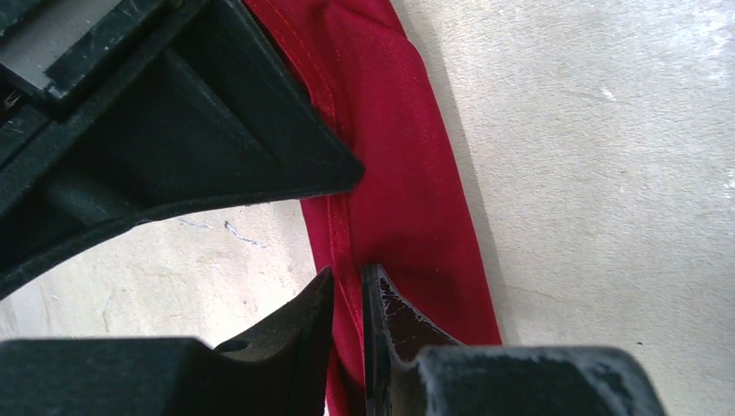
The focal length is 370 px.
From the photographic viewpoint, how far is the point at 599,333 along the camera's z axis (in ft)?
0.441

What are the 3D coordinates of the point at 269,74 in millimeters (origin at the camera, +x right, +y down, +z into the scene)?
(-32, -42, 114)

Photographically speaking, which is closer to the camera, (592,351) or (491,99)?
(592,351)

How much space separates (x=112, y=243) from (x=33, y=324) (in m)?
0.157

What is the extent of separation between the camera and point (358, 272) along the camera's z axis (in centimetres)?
15.9

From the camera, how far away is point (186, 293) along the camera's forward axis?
22.5cm

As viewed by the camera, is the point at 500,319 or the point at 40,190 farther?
the point at 500,319

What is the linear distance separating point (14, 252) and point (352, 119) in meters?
0.108

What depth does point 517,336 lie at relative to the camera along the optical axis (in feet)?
0.483

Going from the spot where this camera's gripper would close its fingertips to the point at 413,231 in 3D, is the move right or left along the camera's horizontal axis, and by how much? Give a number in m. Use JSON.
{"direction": "right", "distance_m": 0.024}

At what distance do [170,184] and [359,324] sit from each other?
0.099 metres

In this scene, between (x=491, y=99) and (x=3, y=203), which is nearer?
(x=3, y=203)

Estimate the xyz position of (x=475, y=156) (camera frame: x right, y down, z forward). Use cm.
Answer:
(3.8, -2.1, 14.0)

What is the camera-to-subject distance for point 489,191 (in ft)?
0.461

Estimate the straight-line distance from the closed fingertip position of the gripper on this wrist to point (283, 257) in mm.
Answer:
54

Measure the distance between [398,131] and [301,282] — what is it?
3.60 inches

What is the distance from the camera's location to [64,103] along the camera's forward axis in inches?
2.88

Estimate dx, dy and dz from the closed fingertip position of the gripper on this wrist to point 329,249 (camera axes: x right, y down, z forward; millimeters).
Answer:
(-11, -8, 17)

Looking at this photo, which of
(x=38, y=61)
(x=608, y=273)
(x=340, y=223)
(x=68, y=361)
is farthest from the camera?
(x=340, y=223)

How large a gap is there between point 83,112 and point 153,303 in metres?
0.200

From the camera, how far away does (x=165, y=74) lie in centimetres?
9.6

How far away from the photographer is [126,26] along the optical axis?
2.99 inches

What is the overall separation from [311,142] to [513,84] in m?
0.073

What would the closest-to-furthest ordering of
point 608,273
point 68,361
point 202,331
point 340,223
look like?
point 68,361 → point 608,273 → point 340,223 → point 202,331

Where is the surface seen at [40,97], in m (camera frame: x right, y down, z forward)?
(-0.065, -0.022, 0.072)

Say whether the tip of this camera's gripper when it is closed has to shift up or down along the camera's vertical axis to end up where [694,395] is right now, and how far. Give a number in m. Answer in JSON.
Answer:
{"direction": "down", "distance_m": 0.038}

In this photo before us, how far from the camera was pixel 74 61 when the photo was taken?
72 millimetres
